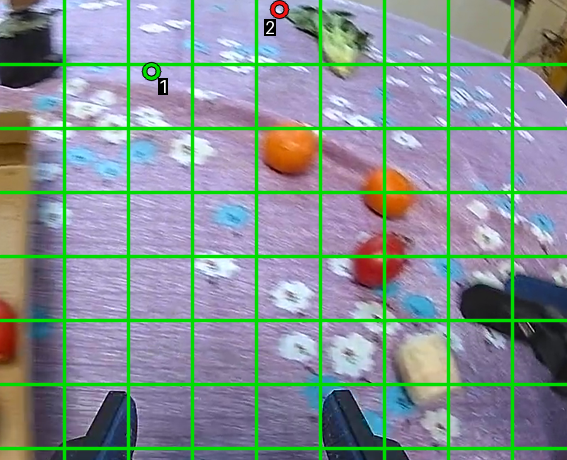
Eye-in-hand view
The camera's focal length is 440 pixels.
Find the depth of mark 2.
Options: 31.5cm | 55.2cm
55.2cm
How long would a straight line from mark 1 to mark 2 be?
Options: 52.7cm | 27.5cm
27.5cm
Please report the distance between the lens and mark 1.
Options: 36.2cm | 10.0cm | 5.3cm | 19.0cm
36.2cm
